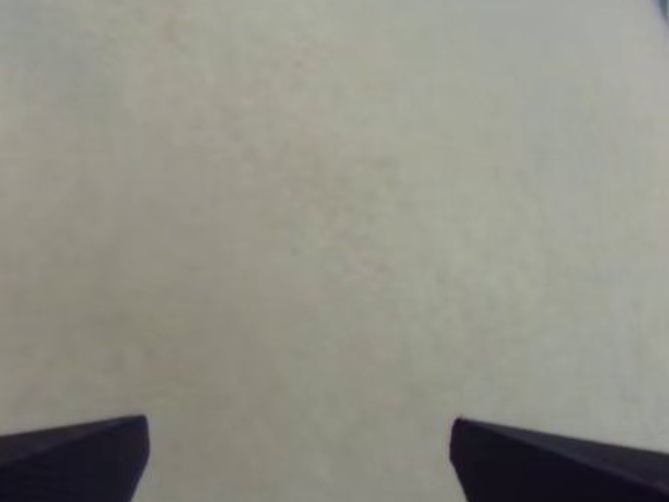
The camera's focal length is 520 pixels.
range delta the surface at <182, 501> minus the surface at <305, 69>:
-0.066m
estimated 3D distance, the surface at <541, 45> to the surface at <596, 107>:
0.066m
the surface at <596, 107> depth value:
0.358m
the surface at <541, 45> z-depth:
0.340m
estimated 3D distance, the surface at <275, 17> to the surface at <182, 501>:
0.219m
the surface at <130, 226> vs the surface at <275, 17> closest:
the surface at <130, 226>
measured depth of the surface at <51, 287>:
0.165m
